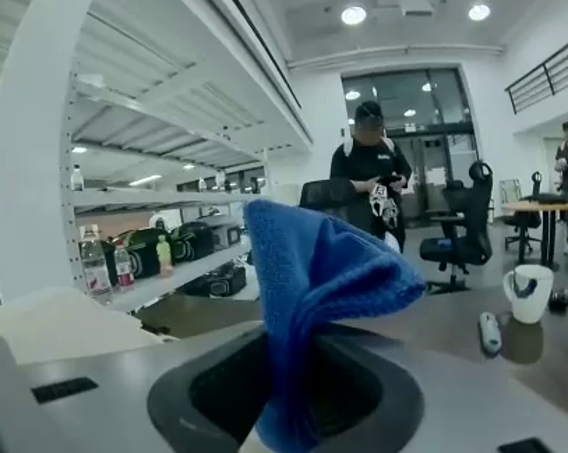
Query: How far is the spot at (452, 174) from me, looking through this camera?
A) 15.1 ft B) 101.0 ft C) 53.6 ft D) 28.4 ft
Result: A
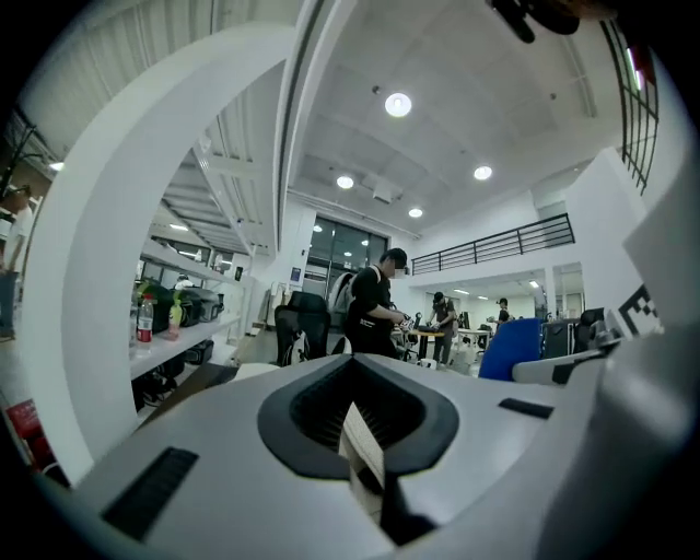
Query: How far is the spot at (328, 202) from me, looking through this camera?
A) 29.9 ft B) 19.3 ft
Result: B
